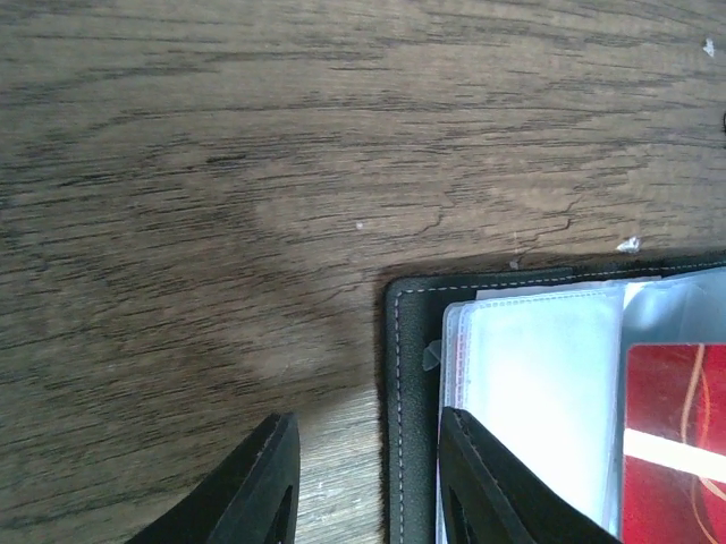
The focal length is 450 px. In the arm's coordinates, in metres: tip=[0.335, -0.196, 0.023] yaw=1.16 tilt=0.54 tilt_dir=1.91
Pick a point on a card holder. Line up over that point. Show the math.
Card holder: at (416, 300)
Spot straight below the gripper: (346, 414)
Gap right in the image ≈ 0.017 m
Gap up in the image ≈ 0.028 m
Image right, in the arm's axes = (cos(yaw), sin(yaw)) = (cos(1.16), sin(1.16)) = (0.399, 0.917)
Image up, in the arm's axes = (-sin(yaw), cos(yaw)) = (-0.917, 0.399)
Move = gap right * image right + gap up * image up = 0.017 * (0.399, 0.917) + 0.028 * (-0.917, 0.399) = (-0.019, 0.027) m
New position = tip + move = (0.335, -0.196) + (-0.019, 0.027) = (0.316, -0.169) m
Distance to move = sqrt((-0.019)^2 + 0.027^2) = 0.033 m
Lined up before moving (within 0.02 m)? 0.033 >= 0.02, so no
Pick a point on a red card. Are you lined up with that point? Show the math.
Red card: at (674, 498)
Spot straight below the gripper: (346, 414)
Gap right in the image ≈ 0.091 m
Gap up in the image ≈ -0.031 m
Image right, in the arm's axes = (cos(yaw), sin(yaw)) = (cos(1.16), sin(1.16)) = (0.399, 0.917)
Image up, in the arm's axes = (-sin(yaw), cos(yaw)) = (-0.917, 0.399)
Move = gap right * image right + gap up * image up = 0.091 * (0.399, 0.917) + (-0.031) * (-0.917, 0.399) = (0.065, 0.071) m
New position = tip + move = (0.335, -0.196) + (0.065, 0.071) = (0.400, -0.125) m
Distance to move = sqrt(0.065^2 + 0.071^2) = 0.096 m
Lined up (within 0.02 m)? 0.096 >= 0.02, so no
